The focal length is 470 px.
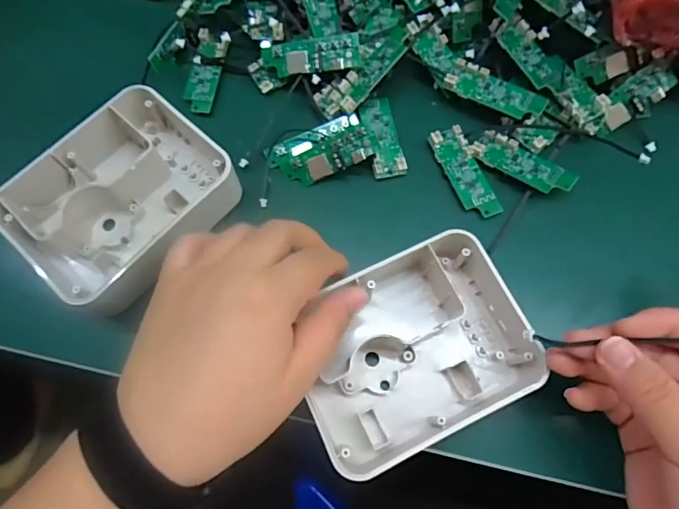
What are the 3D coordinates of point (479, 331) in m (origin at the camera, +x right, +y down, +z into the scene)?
(0.087, 0.048, 0.292)

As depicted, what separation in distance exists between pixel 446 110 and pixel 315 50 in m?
0.104

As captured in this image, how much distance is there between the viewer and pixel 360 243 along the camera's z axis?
316 millimetres

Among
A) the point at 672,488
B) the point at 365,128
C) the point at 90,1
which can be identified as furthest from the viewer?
the point at 90,1

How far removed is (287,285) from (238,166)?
0.134 m

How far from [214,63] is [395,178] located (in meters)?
0.164

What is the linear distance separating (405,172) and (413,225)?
40 mm

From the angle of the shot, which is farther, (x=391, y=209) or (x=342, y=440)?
(x=391, y=209)

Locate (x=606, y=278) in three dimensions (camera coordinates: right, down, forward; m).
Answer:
(0.183, 0.016, 0.323)

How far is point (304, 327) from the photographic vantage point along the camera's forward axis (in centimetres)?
23.4

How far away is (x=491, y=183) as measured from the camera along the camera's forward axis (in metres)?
0.324

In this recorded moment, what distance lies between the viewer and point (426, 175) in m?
0.331

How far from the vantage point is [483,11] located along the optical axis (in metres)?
0.338

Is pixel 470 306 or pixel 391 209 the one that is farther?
pixel 391 209

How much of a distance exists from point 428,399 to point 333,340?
0.079 m

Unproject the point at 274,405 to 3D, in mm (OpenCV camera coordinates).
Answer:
(-31, 72, 224)

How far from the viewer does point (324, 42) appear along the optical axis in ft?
1.080

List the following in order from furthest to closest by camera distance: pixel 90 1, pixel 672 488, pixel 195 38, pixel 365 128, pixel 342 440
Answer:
pixel 90 1, pixel 195 38, pixel 365 128, pixel 342 440, pixel 672 488

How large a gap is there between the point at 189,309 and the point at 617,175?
308 mm

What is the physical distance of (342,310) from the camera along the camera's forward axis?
24.7cm

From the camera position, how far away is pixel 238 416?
0.701 ft

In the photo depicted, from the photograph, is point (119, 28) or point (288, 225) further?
point (119, 28)

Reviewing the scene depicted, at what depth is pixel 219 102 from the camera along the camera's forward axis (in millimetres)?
353
